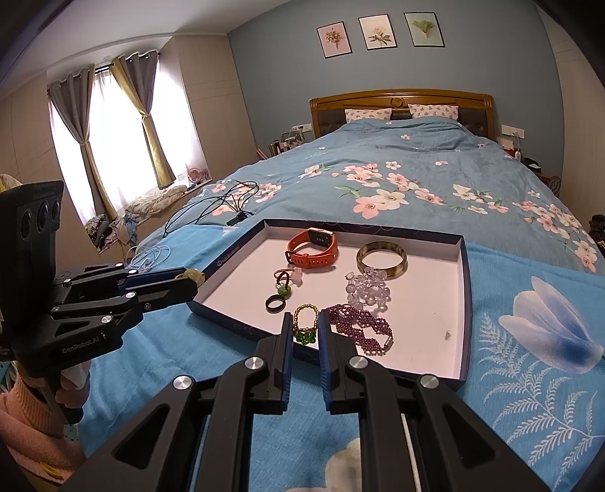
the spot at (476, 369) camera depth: 13.6 centimetres.
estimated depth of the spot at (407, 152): 98.7 centimetres.
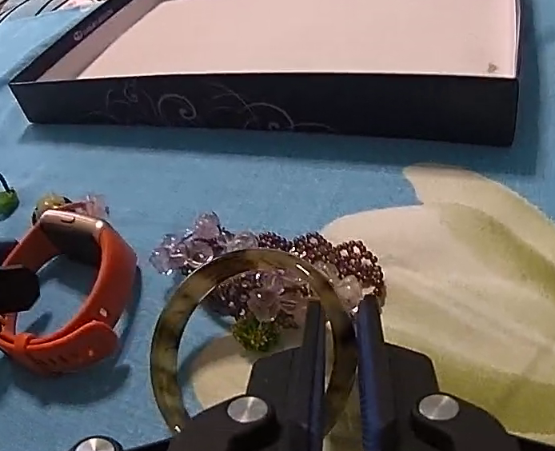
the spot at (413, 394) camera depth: 7.9 centimetres.
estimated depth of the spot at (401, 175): 18.4 centimetres.
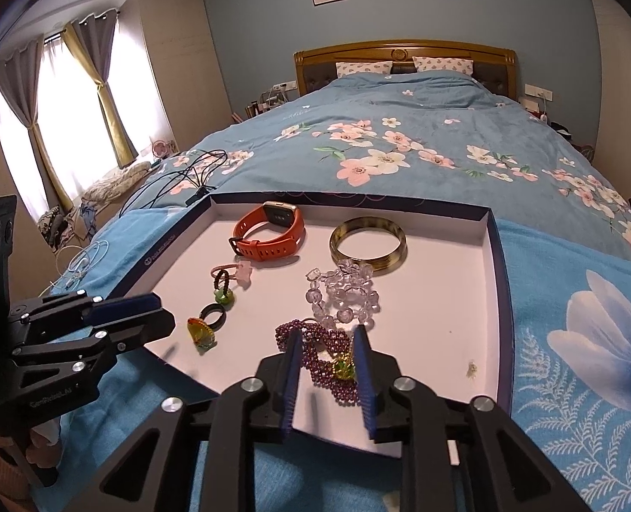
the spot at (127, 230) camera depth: 36.4 centimetres.
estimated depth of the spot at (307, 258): 21.7 centimetres.
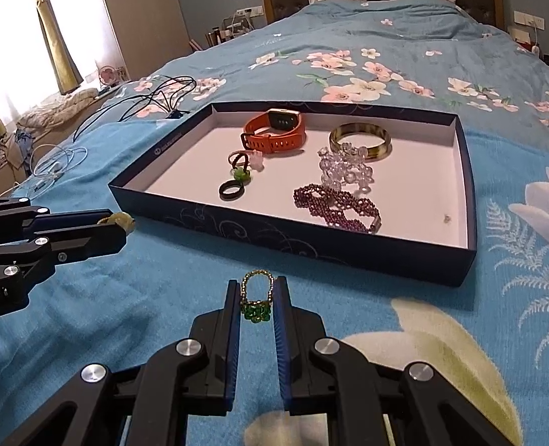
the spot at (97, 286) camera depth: 20.8 centimetres.
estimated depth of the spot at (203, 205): 21.2 centimetres.
